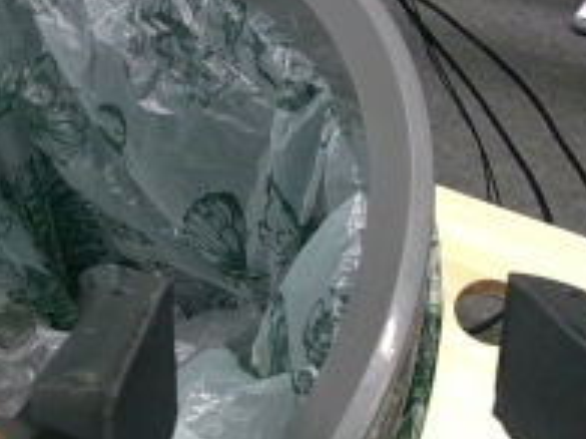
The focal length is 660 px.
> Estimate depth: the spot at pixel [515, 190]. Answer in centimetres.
The spot at pixel [515, 190] lies at roughly 130.6 centimetres from the camera.
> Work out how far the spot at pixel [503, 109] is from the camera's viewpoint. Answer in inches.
The camera is separated from the spot at pixel [503, 109] by 57.0 inches.
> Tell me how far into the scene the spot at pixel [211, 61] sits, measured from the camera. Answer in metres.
The spot at pixel [211, 61] lies at roughly 0.201 metres from the camera.
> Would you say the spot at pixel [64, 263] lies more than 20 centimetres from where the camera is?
Yes
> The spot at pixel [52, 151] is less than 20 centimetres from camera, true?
No
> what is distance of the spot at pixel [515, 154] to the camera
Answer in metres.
The spot at pixel [515, 154] lies at roughly 1.362 metres from the camera.
